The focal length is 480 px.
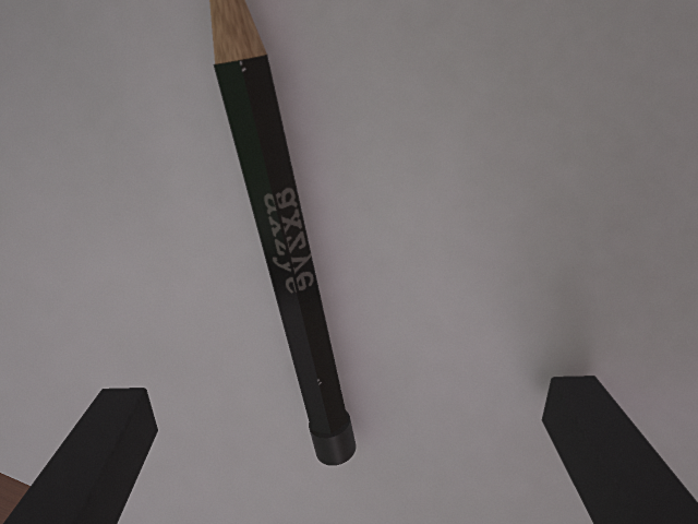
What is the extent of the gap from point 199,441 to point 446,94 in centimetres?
12.8

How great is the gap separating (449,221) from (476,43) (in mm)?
29

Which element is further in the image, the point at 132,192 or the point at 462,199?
the point at 132,192

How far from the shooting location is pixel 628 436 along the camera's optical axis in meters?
0.074

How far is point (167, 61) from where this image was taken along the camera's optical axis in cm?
9.0

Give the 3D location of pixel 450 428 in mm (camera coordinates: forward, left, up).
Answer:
(108, -23, -38)

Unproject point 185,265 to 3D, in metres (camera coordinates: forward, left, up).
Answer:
(0.114, 0.039, -0.001)

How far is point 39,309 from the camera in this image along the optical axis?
0.480 feet

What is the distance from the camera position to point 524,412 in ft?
0.323

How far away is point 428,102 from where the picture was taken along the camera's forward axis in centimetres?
7.6

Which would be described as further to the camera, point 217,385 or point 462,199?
point 217,385

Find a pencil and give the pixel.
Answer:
[279, 222]

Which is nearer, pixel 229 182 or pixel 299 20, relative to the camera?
pixel 299 20

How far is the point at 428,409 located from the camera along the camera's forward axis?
0.354 ft

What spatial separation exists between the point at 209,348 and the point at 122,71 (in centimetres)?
6.9

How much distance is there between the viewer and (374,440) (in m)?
0.119

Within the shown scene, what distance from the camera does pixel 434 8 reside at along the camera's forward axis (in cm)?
7.0

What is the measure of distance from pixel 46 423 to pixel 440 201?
0.180 m
